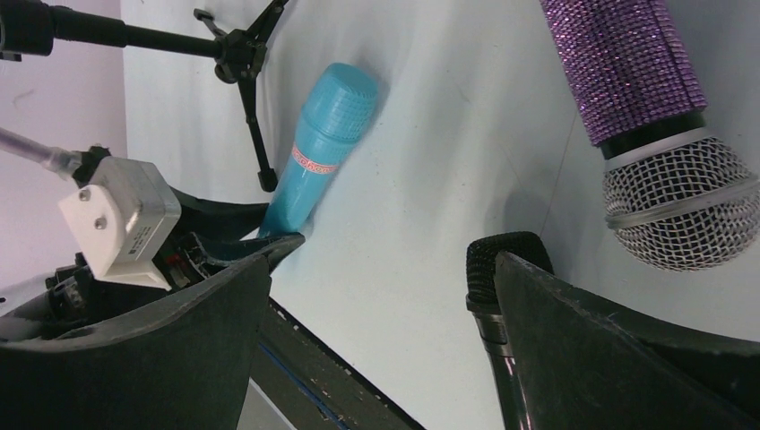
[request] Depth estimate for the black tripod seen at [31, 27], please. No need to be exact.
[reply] 8 inches.
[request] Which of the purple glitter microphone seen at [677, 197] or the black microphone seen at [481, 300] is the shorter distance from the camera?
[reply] The purple glitter microphone.
